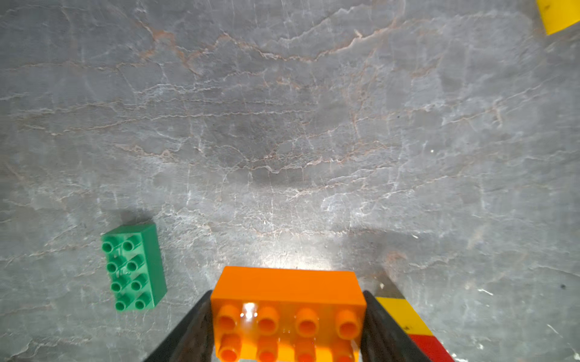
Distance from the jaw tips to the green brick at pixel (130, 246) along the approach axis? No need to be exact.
6 cm along the approach axis.
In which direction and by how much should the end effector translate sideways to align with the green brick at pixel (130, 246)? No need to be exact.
It's 12 cm left.
